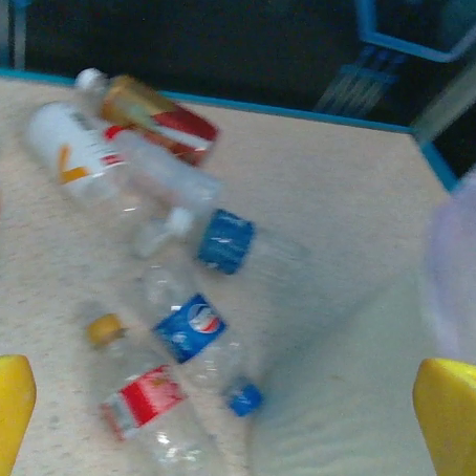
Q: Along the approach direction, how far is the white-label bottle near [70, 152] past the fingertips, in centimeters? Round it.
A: About 32 centimeters.
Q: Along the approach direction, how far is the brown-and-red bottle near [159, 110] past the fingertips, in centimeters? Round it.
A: About 42 centimeters.
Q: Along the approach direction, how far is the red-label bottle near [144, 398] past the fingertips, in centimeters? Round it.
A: About 14 centimeters.
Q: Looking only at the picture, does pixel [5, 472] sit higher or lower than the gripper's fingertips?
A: In the picture, pixel [5, 472] appears lower than the gripper's fingertips.
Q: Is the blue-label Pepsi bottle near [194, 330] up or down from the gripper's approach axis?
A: Go down.
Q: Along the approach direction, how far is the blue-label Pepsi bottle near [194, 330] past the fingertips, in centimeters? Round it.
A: About 21 centimeters.
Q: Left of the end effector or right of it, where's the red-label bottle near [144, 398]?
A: Left for the red-label bottle near [144, 398].
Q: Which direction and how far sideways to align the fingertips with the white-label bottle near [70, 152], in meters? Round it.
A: Best guess: 0.15 meters left.
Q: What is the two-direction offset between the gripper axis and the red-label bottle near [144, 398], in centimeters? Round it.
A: The gripper should go 6 centimeters left and 18 centimeters down.
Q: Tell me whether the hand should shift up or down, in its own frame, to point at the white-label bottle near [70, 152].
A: Move down.
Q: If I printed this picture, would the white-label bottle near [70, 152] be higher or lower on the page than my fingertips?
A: The white-label bottle near [70, 152] is higher in the picture.
